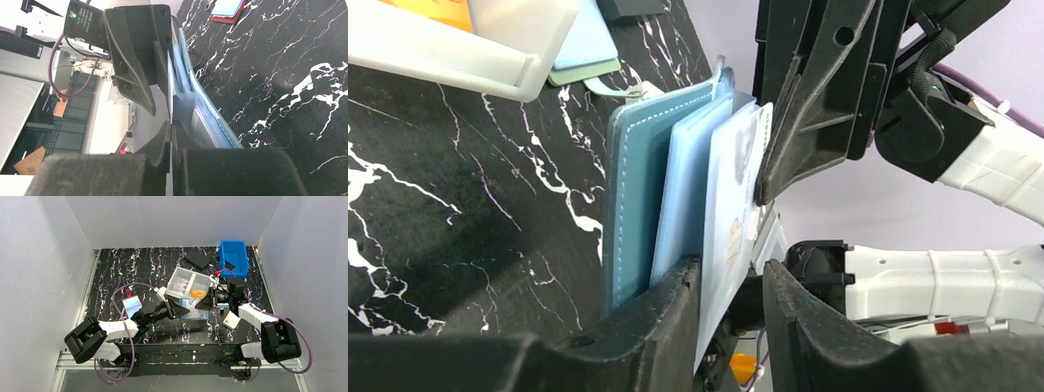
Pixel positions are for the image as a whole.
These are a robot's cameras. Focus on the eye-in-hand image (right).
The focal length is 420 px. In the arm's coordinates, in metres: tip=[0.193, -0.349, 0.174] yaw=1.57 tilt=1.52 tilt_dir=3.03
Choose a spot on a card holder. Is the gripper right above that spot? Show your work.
Card holder: pixel (636, 184)
Spot straight below the gripper: (445, 326)
Error right in the picture ≈ -0.051 m, ignoring height (the point only appears right of the landing spot because of the viewpoint)
Error up in the picture ≈ 0.004 m
Picture right, in the arm's axes = (cos(yaw), sin(yaw)) = (cos(1.57), sin(1.57)) = (0.001, 1.000)
Picture up, in the arm's axes = (-sin(yaw), cos(yaw)) = (-1.000, 0.001)
Move = error right · picture right + error up · picture up = -0.051 · (0.001, 1.000) + 0.004 · (-1.000, 0.001) = (-0.004, -0.051) m
Target = tip + move = (0.193, -0.349) + (-0.004, -0.051) = (0.189, -0.400) m
Length of the move = √((-0.004)² + (-0.051)²) = 0.051 m
Lined up (within 0.02 m)? 0.051 ≥ 0.02, so no
